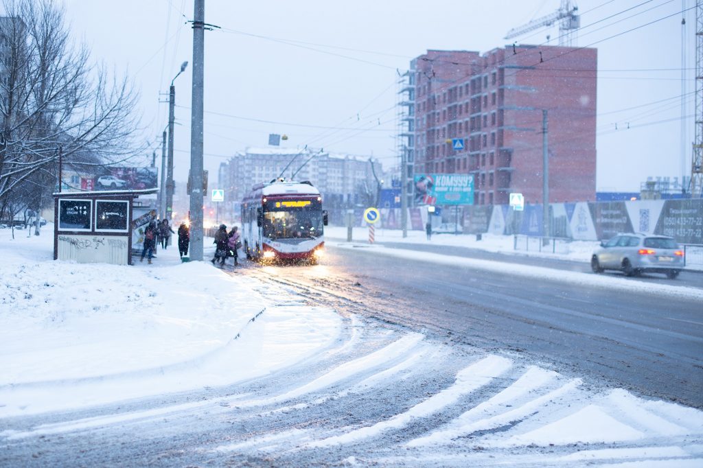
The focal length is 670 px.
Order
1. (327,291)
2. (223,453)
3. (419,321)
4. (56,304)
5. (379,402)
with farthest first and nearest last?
1. (327,291)
2. (419,321)
3. (56,304)
4. (379,402)
5. (223,453)

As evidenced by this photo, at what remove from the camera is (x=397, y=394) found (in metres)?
7.21

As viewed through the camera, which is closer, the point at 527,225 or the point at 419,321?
the point at 419,321

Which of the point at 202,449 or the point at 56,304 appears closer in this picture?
the point at 202,449

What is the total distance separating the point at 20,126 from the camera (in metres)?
19.5

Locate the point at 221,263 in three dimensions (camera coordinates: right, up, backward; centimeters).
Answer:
(-532, -119, -2723)

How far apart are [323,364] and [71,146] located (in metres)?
15.7

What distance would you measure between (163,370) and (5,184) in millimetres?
17071

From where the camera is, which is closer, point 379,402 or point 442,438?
point 442,438

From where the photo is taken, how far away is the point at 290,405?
672 cm

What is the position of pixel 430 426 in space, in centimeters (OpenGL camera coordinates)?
(71, -174, -603)

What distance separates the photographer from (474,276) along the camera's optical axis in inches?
903

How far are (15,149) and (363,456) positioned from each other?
1897 cm

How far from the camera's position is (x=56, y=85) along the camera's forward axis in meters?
20.2

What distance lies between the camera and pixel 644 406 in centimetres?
667

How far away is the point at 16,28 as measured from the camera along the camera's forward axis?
62.8 feet

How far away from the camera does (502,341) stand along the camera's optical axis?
34.2 ft

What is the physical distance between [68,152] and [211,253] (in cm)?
1509

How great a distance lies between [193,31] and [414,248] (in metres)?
29.6

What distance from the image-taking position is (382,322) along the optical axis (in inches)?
493

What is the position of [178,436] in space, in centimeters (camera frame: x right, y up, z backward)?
(-147, -173, -566)

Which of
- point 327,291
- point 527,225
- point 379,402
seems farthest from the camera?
point 527,225

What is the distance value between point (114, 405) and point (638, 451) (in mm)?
4823
